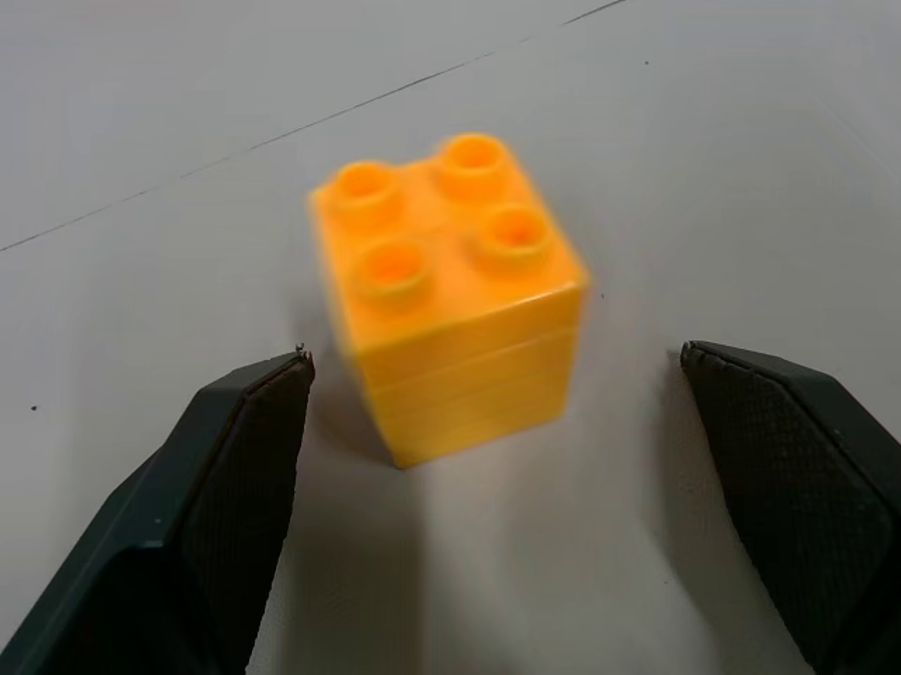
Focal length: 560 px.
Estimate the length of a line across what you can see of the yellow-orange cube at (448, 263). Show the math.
Actual size: about 4.7 cm
Edges: (414, 162), (505, 434)
Apparent size = sqrt((505 - 414)^2 + (434 - 162)^2) = 287 px
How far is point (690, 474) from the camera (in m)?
0.091
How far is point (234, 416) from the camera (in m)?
0.069
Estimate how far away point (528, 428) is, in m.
0.097
